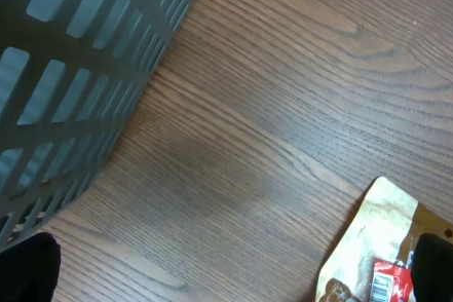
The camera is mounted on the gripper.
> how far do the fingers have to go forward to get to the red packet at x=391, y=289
Along where the gripper points, the separation between its tips and the red packet at x=391, y=289 is 12.5 centimeters.
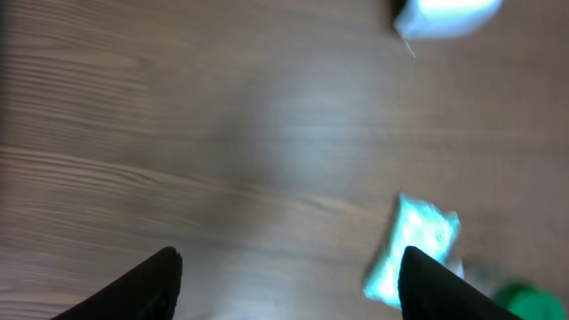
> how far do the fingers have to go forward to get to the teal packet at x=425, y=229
Along where the gripper points, the separation between its tips and the teal packet at x=425, y=229 is 20.4 centimeters.
